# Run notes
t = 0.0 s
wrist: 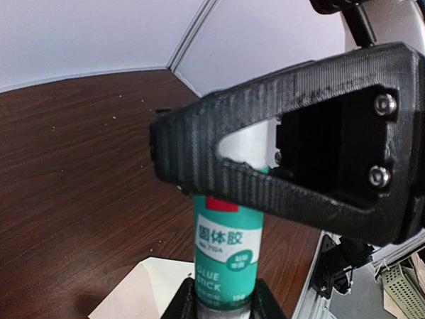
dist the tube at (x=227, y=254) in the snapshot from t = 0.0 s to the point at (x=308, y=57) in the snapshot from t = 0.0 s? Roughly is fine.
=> 26 inches.
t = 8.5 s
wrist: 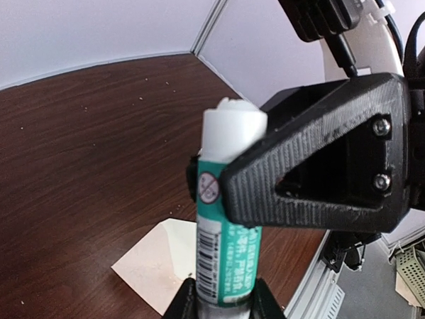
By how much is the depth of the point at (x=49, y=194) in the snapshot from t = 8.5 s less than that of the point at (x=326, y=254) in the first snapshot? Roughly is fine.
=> 7 inches.
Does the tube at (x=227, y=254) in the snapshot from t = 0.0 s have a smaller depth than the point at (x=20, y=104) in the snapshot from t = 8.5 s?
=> Yes.
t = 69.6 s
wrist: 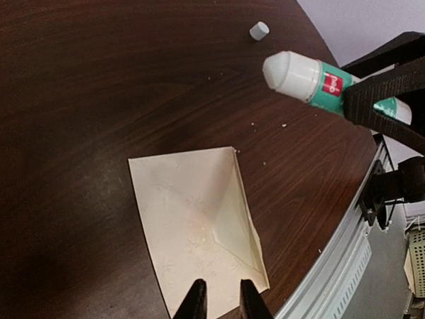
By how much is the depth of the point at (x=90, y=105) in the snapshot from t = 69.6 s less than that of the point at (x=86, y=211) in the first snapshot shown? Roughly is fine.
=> 5 inches.
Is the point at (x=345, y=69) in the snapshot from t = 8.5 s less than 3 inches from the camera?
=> No.
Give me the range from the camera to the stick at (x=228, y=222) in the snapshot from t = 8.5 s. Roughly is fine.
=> 3 inches.
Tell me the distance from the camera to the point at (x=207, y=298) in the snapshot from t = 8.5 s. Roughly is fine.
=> 3 inches.
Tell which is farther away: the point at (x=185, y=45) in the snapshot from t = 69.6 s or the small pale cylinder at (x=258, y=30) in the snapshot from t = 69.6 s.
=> The small pale cylinder at (x=258, y=30) in the snapshot from t = 69.6 s.
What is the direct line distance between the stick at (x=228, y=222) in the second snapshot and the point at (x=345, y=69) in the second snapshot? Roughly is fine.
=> 4 inches.
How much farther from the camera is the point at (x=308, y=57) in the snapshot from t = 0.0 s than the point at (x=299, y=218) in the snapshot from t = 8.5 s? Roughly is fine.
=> 20 inches.
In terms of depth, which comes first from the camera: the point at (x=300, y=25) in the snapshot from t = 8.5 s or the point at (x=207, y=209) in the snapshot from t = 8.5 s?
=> The point at (x=207, y=209) in the snapshot from t = 8.5 s.
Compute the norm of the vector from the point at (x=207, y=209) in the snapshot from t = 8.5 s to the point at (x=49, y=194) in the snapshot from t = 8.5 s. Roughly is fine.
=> 14 inches.
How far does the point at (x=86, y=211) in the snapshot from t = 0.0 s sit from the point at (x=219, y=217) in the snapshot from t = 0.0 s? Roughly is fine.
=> 13 inches.
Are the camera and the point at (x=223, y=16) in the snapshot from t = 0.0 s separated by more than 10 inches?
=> Yes.
